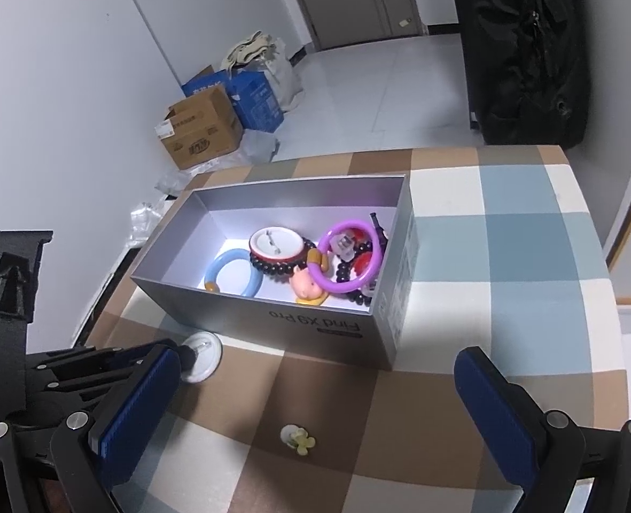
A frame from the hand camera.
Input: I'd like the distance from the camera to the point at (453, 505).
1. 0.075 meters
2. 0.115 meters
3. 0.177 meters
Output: 2.
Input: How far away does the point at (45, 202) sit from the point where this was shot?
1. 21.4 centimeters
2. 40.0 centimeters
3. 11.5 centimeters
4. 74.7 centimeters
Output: 4.
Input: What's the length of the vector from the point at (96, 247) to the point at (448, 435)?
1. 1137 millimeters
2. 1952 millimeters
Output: 1.
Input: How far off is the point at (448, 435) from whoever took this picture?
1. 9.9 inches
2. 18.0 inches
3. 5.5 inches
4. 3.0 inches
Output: 3.
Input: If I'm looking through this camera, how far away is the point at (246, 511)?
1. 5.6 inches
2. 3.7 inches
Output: 1.
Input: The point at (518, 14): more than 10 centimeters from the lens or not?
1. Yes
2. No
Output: 1.
